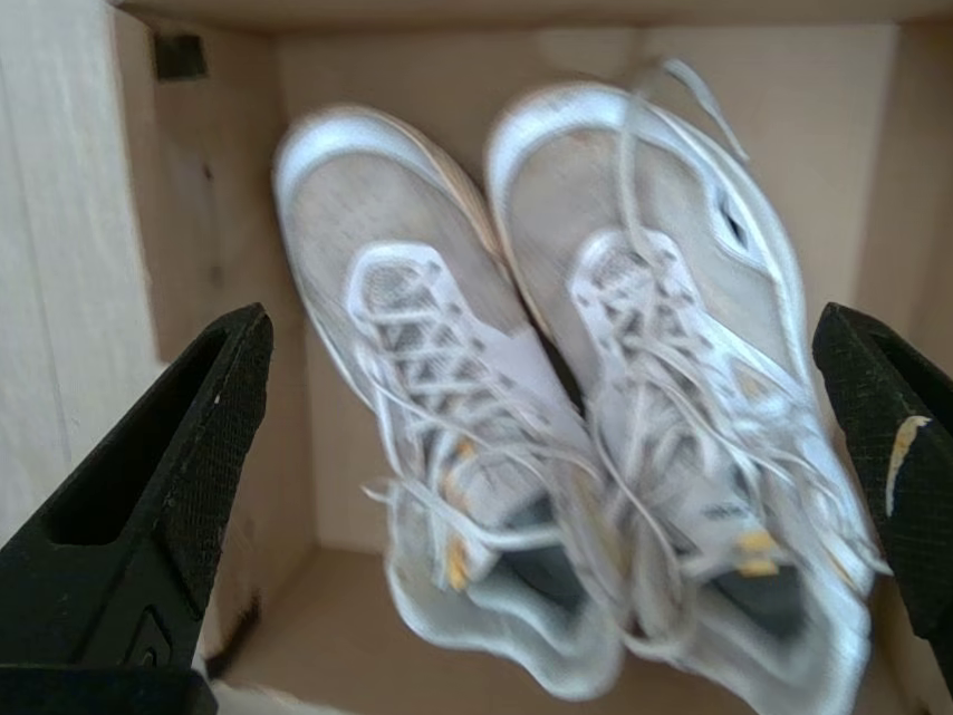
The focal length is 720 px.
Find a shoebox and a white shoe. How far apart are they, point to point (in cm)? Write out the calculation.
Shoebox: at (935, 77), depth ≈ 30.2 cm
White shoe: at (345, 177), depth ≈ 31.8 cm
Gap in the image plane ≈ 25.7 cm
Depth gap = 31.8 − 30.2 = 1.6 cm
Total distance = √(gap in the image plane² + depth gap²) = √(25.7² + 1.6²) = 25.7 cm
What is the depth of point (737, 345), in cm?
29.9
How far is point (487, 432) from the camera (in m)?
0.30
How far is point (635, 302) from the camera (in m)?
0.30
